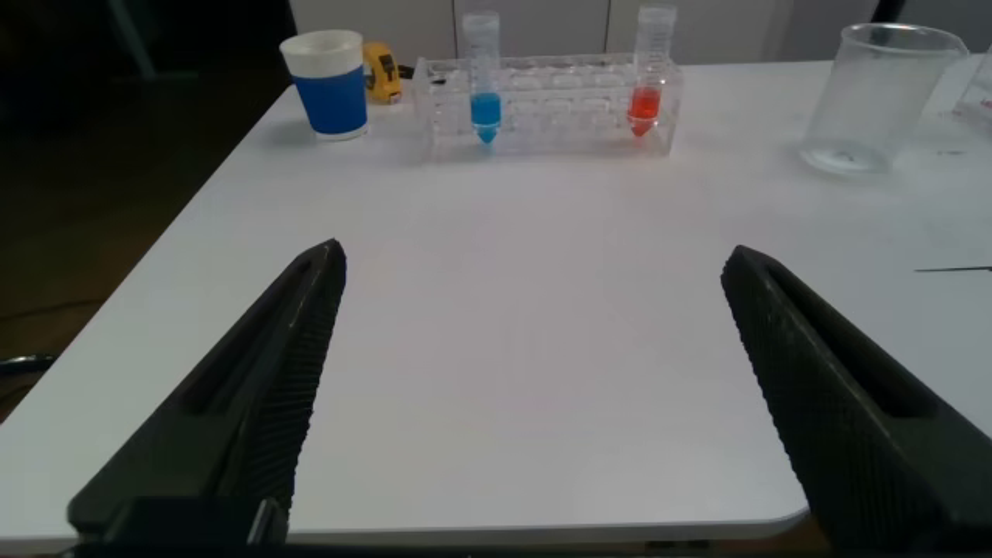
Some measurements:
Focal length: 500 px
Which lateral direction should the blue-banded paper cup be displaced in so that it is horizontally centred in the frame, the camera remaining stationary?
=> Right.
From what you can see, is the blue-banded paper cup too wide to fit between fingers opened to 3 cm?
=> Yes.
